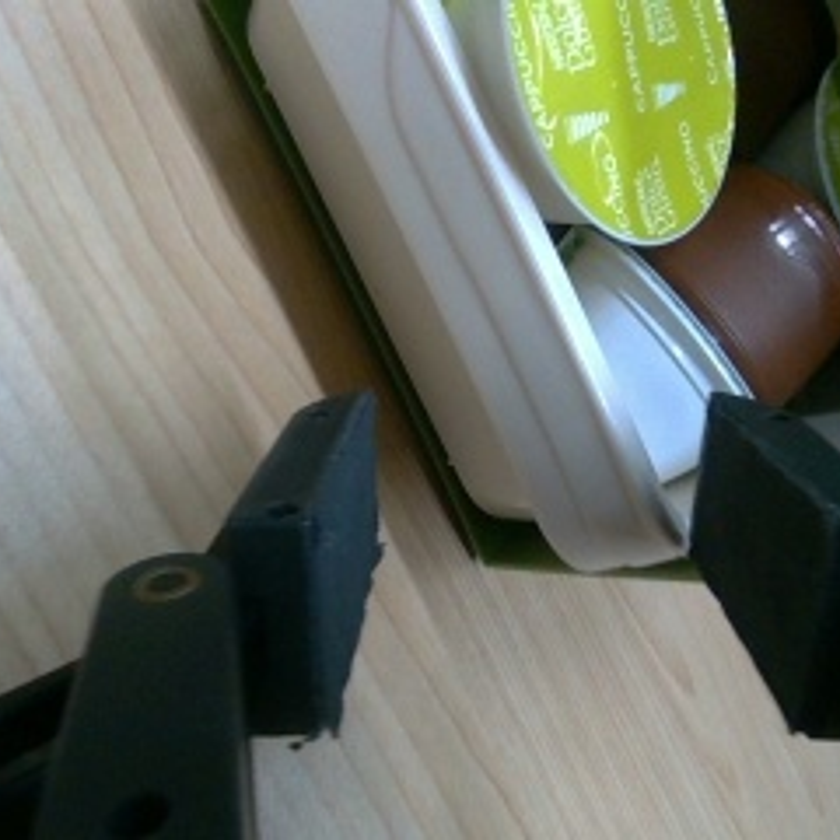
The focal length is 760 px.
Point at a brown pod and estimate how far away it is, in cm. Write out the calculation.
Position in the image: (757, 271)
Endpoints: (712, 211), (832, 352)
Apparent size = √((832 - 712)² + (352 - 211)²) = 185 px
Physical size ≈ 3.3 cm
Depth = focal length × physical size / apparent size = 760 × 3.3 / 185 = 13.6 cm
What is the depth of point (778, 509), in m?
0.08
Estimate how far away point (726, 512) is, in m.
0.09
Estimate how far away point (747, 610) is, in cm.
8.4
